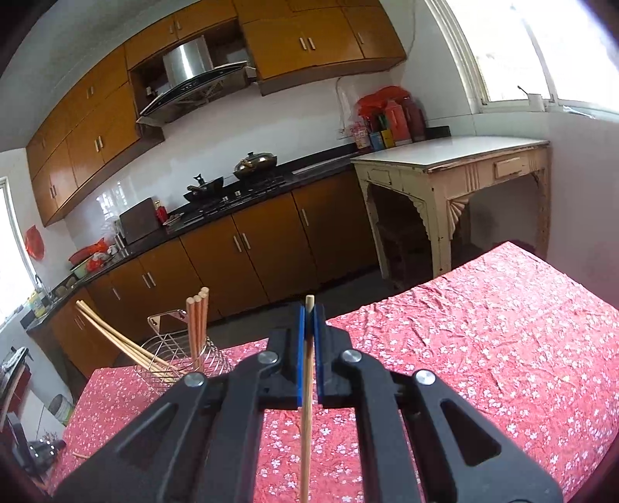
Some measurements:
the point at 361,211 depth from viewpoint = 1.436 meters
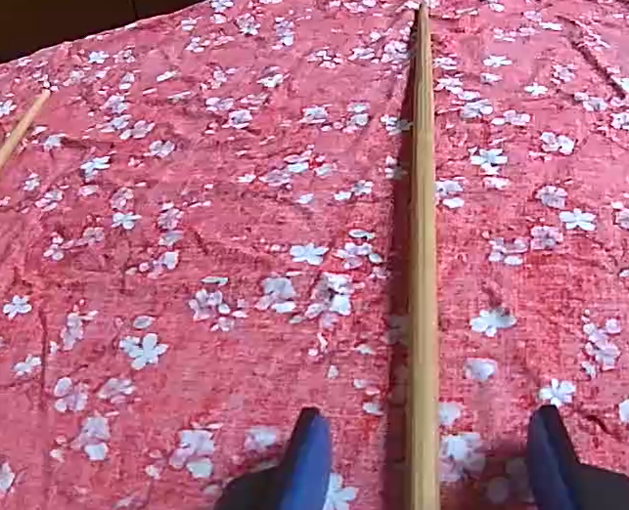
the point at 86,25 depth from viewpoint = 1.277 meters
